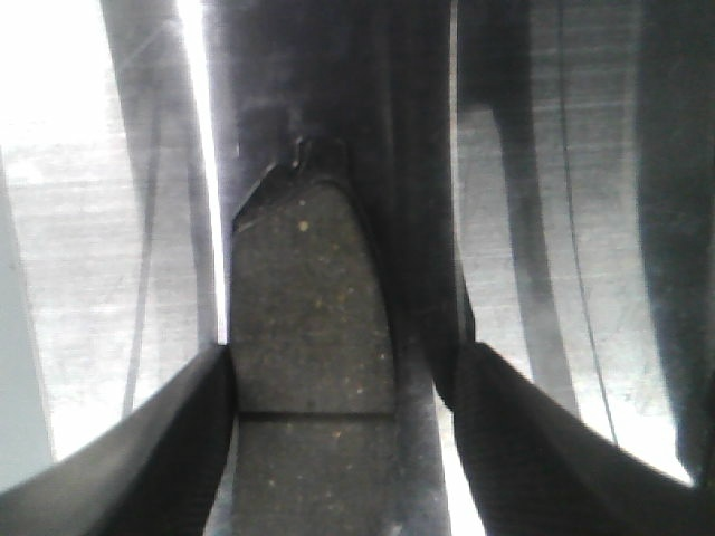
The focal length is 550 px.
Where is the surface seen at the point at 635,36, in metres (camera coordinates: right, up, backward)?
(0.060, 0.043, -0.116)

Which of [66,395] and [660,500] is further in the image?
[66,395]

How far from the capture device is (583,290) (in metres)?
0.126

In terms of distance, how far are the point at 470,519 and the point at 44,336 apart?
4.24 inches

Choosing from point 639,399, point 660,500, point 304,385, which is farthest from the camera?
point 639,399

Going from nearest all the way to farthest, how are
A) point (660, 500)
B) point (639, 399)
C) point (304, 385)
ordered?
point (660, 500), point (304, 385), point (639, 399)

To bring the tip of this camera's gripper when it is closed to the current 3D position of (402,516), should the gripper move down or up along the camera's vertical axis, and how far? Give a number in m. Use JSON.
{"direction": "down", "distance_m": 0.035}

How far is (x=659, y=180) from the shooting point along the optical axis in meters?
0.122

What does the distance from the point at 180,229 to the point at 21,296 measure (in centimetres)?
4.1

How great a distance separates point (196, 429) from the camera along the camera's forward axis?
9.1cm

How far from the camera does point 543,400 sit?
0.309 feet

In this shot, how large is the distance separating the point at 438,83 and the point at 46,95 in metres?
0.081

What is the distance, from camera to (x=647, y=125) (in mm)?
120

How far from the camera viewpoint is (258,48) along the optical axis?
11.2cm

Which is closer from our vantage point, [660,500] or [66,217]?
[660,500]

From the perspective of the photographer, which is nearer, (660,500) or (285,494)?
(660,500)

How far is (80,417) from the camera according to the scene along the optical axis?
5.01 inches

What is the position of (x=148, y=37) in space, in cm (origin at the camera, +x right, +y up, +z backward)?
(-4.0, 4.2, -11.2)

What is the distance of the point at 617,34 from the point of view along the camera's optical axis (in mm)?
116

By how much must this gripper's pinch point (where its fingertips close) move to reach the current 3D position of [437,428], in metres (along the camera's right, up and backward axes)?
(0.021, -0.013, -0.007)

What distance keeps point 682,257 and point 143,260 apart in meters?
0.119

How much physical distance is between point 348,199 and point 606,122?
59 millimetres

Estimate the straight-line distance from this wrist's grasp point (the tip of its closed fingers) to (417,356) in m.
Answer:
0.017

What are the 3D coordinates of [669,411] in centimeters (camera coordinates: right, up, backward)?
(7.6, -4.0, -13.0)

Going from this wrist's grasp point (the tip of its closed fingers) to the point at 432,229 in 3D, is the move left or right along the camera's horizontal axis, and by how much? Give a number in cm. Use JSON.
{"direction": "right", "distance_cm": 1.8}

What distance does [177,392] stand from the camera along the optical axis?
93 mm

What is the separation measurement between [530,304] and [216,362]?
70 millimetres
